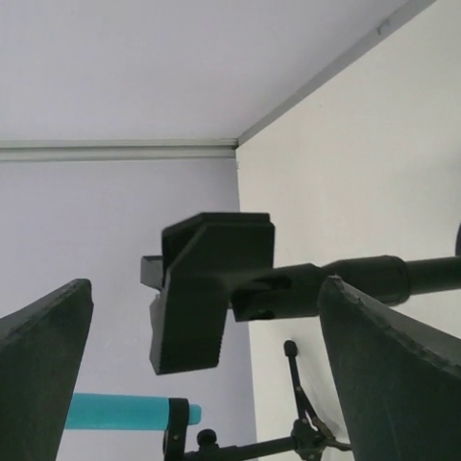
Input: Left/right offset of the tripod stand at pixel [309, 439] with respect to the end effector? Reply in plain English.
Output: About 10.8 cm right, I think.
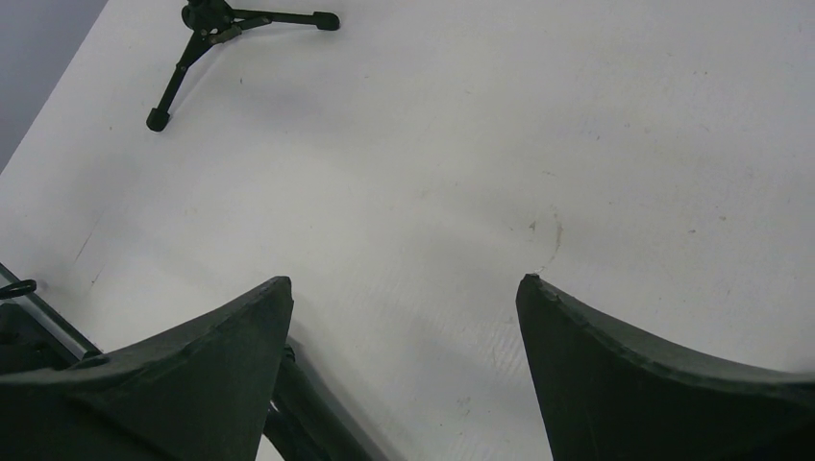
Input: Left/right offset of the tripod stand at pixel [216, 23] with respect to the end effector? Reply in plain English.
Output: About 17.7 cm left, I think.
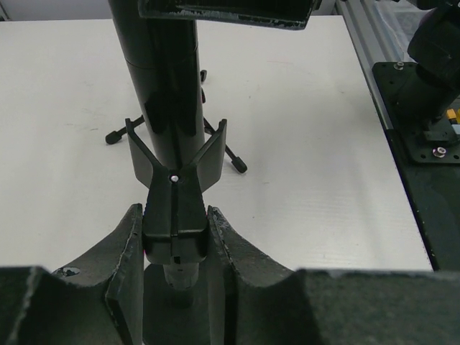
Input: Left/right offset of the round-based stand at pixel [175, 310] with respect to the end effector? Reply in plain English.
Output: About 0.8 cm left, I think.
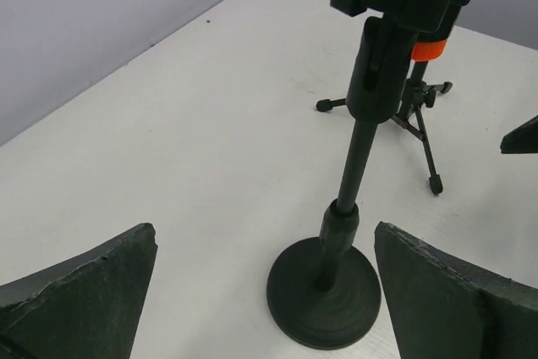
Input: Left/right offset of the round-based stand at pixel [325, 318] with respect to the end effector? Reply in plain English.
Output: About 5.1 cm right, I think.
